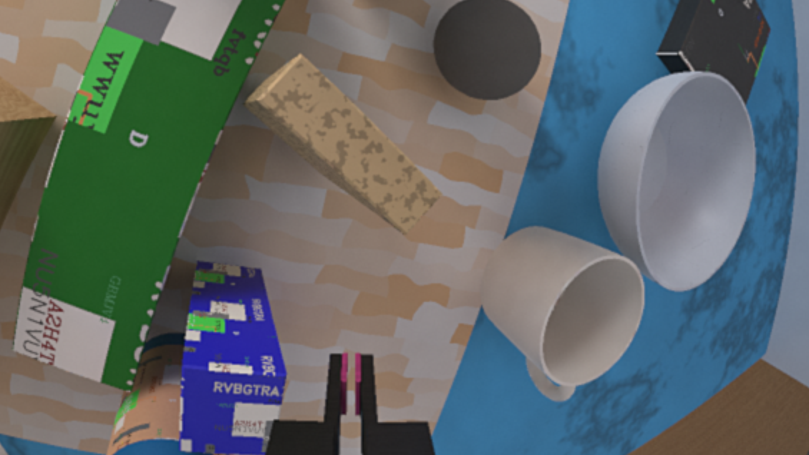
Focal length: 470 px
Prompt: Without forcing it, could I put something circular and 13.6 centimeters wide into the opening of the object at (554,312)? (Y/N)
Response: N

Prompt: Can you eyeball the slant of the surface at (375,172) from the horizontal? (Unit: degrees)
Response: 0

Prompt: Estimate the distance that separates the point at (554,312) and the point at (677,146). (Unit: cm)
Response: 17.0

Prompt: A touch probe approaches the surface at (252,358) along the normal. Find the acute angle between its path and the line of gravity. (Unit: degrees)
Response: 90

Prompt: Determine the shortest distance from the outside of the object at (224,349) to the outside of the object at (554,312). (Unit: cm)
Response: 13.7

